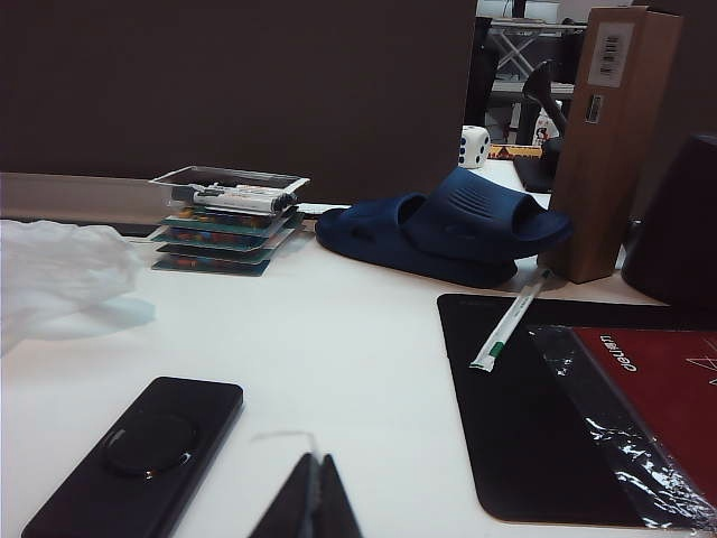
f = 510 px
Identify whichever of the point at 517,165 and the point at 375,176 lies farther from the camera.
A. the point at 517,165 B. the point at 375,176
A. the point at 517,165
Depth reading at the point at 362,164?
A. 347 millimetres B. 3622 millimetres C. 758 millimetres D. 1657 millimetres
C. 758 millimetres
Give me the range from the camera to the point at 350,150.
A. 751 millimetres B. 494 millimetres
A. 751 millimetres
Ranking the point at 438,21 and the point at 659,430 by distance from the camera, which comes out farther?
A. the point at 659,430 B. the point at 438,21
B. the point at 438,21
